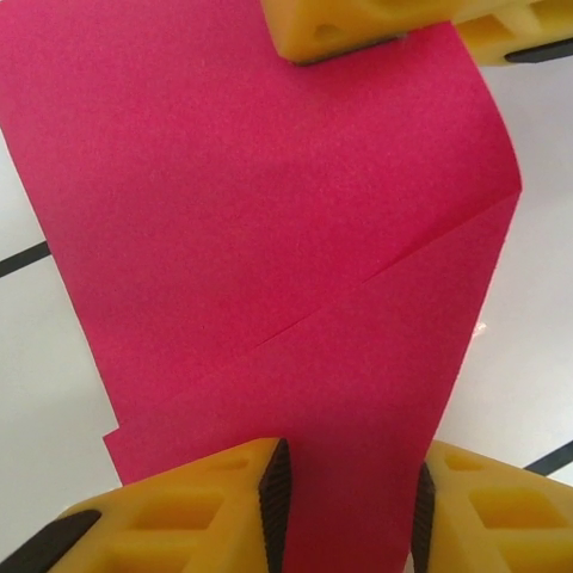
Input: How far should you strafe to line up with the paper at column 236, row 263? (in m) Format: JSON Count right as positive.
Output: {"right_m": -0.023}
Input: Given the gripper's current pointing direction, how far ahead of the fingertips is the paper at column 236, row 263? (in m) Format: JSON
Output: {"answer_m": 0.022}
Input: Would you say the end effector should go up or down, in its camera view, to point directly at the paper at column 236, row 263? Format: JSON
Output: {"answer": "up"}
